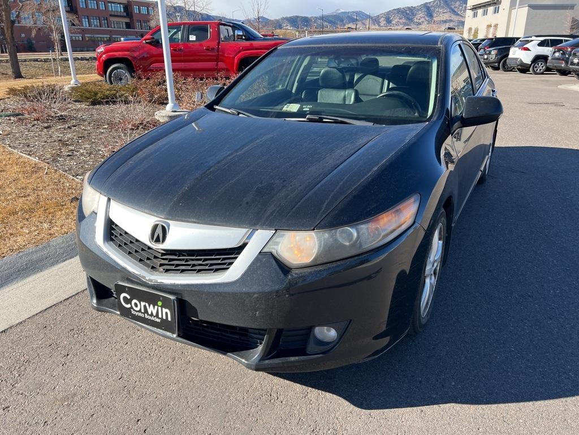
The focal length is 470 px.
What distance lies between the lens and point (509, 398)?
2240mm

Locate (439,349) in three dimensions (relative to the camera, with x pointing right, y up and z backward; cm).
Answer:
(82, -72, -258)

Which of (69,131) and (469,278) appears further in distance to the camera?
(69,131)

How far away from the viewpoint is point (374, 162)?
7.64ft

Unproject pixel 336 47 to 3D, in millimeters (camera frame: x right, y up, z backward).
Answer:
(372, 1334, -3682)

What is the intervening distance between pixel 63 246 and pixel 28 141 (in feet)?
12.9

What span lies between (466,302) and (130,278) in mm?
2084

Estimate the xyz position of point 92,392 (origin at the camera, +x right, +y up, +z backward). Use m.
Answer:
(-0.98, -0.87, -2.31)

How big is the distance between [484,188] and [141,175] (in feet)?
13.3

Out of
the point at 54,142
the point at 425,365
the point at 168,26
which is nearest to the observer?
the point at 425,365

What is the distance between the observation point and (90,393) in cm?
231

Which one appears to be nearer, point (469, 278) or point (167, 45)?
point (469, 278)

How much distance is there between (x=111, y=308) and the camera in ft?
7.89

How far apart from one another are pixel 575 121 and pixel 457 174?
7.89 m

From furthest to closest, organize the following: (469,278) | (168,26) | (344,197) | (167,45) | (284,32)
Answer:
(284,32)
(168,26)
(167,45)
(469,278)
(344,197)

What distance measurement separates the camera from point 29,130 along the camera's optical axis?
7574 mm

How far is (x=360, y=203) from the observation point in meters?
2.04

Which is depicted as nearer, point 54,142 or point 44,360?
point 44,360

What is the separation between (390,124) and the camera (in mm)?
2887

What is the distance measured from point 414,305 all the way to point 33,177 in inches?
188

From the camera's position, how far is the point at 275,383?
2.37 m

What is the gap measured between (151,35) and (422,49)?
10844mm

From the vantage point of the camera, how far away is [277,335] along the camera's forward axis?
2031 mm
